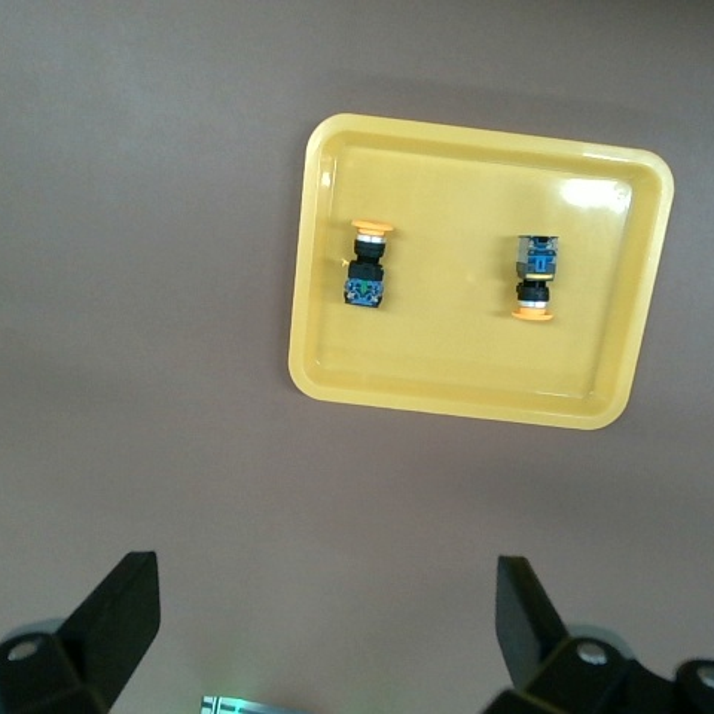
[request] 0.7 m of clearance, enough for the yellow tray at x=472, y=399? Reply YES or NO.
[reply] YES
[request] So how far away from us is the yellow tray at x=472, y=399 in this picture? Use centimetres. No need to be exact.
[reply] 57
